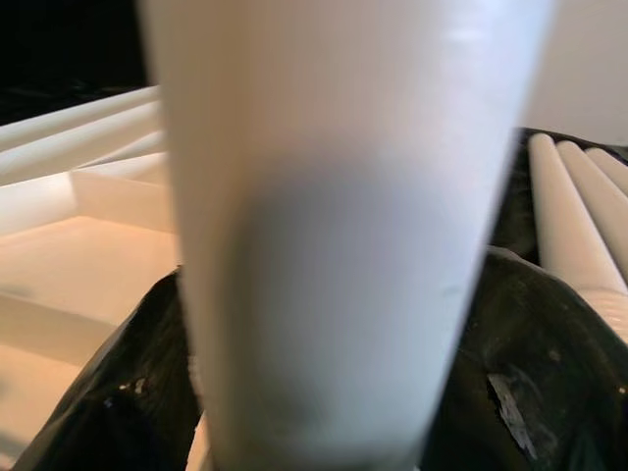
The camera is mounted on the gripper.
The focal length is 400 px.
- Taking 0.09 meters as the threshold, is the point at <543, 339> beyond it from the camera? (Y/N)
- N
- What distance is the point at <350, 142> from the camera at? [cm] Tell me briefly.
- In this image, the depth of the point at <350, 142> is roughly 6.1 centimeters.
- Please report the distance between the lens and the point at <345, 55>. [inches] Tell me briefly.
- Along the camera's viewing axis, the point at <345, 55> is 2.3 inches out.
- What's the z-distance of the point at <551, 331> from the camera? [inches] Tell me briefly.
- The estimated depth of the point at <551, 331> from the camera is 2.4 inches.
